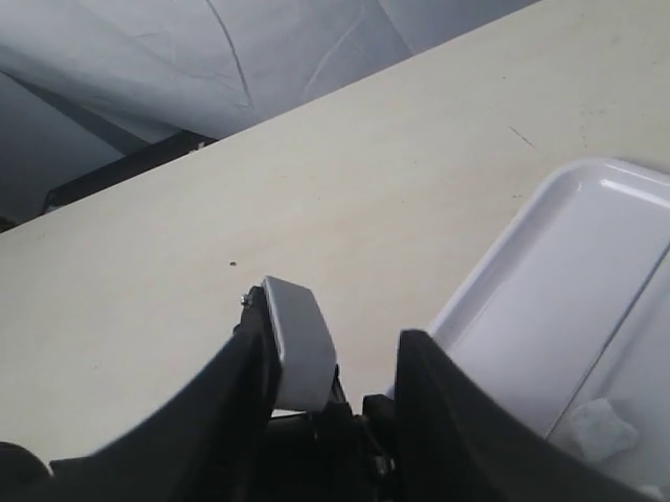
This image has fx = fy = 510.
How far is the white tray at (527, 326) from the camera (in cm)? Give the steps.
Physical span ≈ 15.5 cm
Edges: (550, 178), (550, 431)
Span in the image = 431 − 178 = 253 px
Distance = focal length × physical span / span in the image = 510 × 15.5 / 253 = 31.2 cm
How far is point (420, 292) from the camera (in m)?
0.36
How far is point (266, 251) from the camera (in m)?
0.47
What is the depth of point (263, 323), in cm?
12.2
